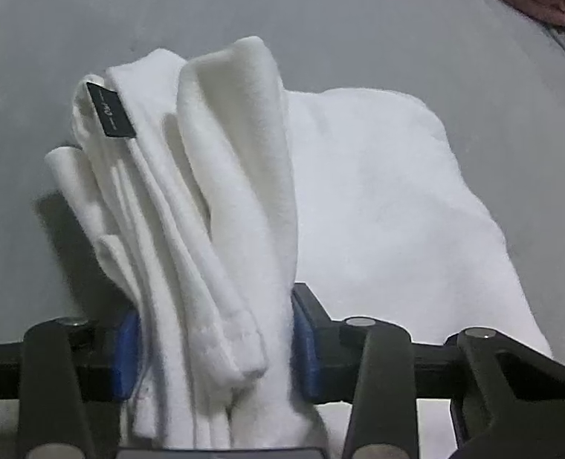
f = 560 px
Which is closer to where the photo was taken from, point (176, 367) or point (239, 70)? point (176, 367)
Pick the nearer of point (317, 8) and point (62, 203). point (62, 203)
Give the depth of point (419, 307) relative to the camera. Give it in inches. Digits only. 7.2
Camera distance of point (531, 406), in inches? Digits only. 2.9
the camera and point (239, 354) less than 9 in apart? Yes
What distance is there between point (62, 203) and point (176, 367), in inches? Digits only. 4.0
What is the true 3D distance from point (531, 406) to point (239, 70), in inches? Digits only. 4.2
